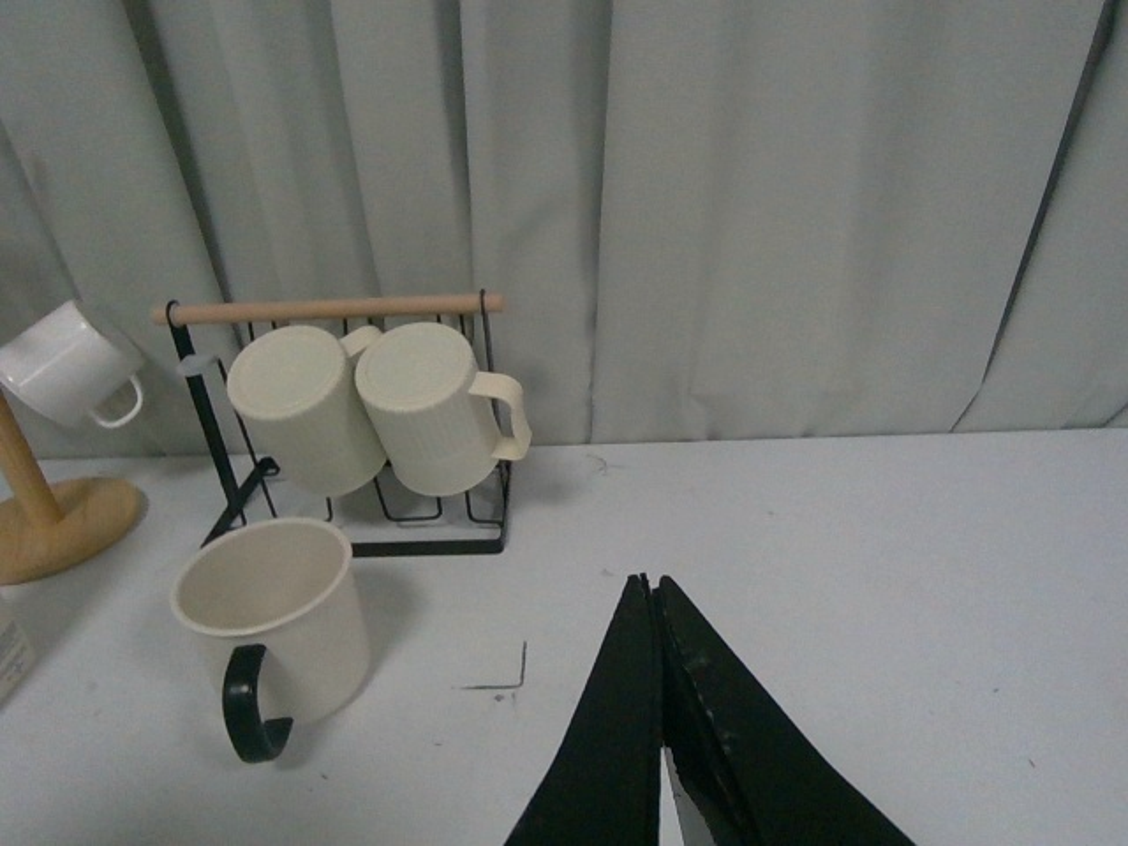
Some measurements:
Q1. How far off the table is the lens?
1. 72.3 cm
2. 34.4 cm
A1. 2

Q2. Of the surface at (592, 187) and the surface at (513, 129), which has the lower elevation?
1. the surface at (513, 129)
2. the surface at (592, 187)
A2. 2

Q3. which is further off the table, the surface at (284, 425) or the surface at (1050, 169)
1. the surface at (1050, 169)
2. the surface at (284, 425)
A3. 1

